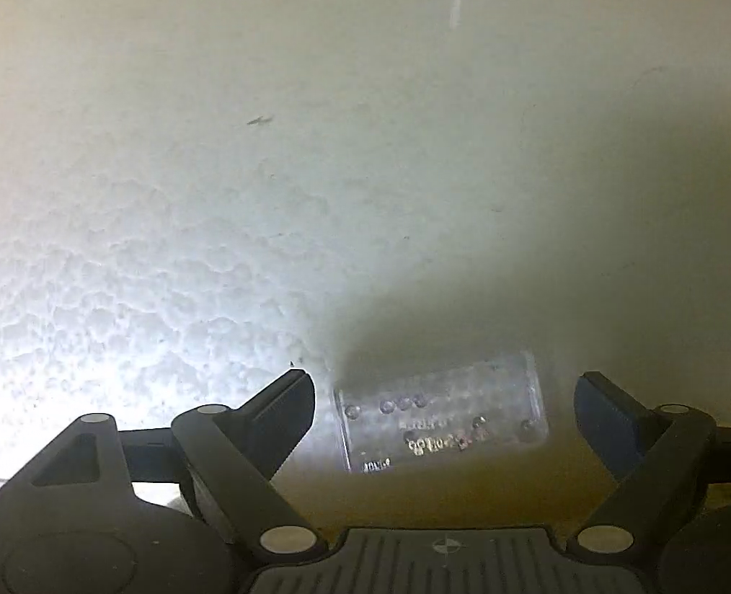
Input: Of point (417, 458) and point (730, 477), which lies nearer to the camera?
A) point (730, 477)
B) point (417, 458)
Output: A) point (730, 477)
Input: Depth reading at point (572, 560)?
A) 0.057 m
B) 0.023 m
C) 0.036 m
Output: A) 0.057 m
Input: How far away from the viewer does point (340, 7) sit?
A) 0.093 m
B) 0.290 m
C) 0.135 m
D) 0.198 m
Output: D) 0.198 m
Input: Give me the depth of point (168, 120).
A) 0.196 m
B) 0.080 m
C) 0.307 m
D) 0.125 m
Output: A) 0.196 m
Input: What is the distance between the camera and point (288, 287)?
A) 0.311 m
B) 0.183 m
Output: B) 0.183 m
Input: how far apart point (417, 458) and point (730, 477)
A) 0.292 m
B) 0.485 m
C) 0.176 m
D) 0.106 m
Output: D) 0.106 m
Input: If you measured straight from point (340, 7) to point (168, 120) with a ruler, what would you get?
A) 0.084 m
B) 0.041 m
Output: A) 0.084 m
